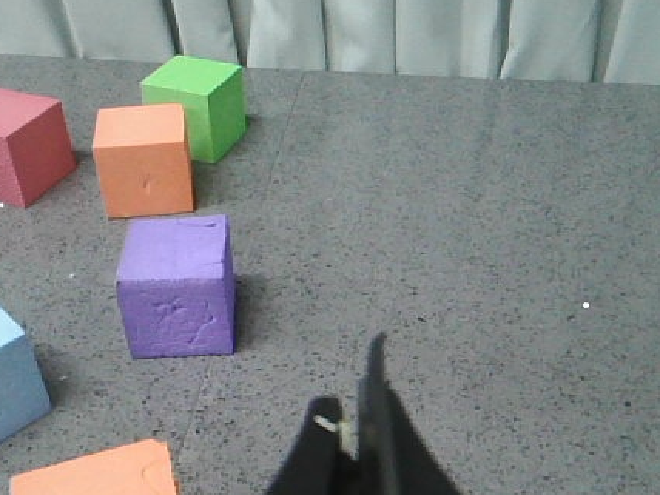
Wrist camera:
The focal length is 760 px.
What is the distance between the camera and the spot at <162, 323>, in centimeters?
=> 43.1 cm
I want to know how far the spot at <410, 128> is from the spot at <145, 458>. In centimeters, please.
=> 42.6 cm
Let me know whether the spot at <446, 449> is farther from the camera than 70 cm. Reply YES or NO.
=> NO
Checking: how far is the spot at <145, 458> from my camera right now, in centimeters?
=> 32.1 cm
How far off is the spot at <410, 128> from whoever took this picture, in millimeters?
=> 670 mm
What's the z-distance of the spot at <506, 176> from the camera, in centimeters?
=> 60.8 cm
